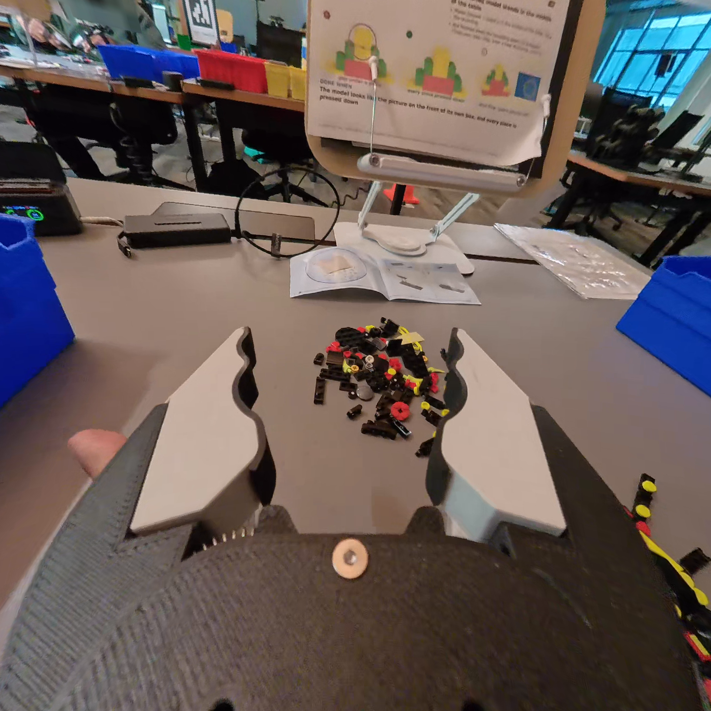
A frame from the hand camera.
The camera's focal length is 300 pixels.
**Question:** Is the spot at pixel (65, 75) nearer to the camera than the spot at pixel (478, 644), or the other way round?
**Answer:** When the spot at pixel (478, 644) and the spot at pixel (65, 75) are compared by distance to the camera, the closer is the spot at pixel (478, 644).

**Question:** Give me the direct distance from the spot at pixel (598, 199) to the spot at pixel (381, 394).
**Answer:** Measured point to point, the spot at pixel (598, 199) and the spot at pixel (381, 394) are 277.9 centimeters apart.

**Question:** From where this photo was taken, how far away is the spot at pixel (480, 219)?
**Answer:** Along the camera's viewing axis, the spot at pixel (480, 219) is 299.9 centimeters out.

**Question:** Hey, which is nearer the camera, the spot at pixel (381, 394) or the spot at pixel (598, 199)?
**Answer:** In this photo, of the spot at pixel (381, 394) and the spot at pixel (598, 199), the one closer to the camera is the spot at pixel (381, 394).

